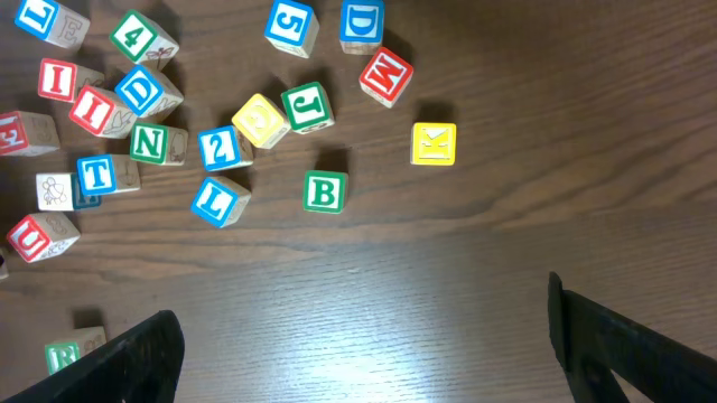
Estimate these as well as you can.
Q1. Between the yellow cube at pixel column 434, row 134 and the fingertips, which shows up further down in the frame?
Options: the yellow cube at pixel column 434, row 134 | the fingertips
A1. the fingertips

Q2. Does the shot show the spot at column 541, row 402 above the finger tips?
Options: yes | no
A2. no

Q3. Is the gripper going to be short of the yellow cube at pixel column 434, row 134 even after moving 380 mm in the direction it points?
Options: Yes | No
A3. No

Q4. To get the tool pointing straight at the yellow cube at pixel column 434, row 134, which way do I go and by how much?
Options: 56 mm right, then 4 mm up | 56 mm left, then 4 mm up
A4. 56 mm right, then 4 mm up

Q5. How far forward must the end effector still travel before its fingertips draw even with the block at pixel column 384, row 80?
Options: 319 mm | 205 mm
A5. 205 mm

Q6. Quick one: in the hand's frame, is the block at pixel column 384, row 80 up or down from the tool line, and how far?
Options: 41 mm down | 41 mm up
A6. 41 mm up

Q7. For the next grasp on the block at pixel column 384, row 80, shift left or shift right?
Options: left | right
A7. right

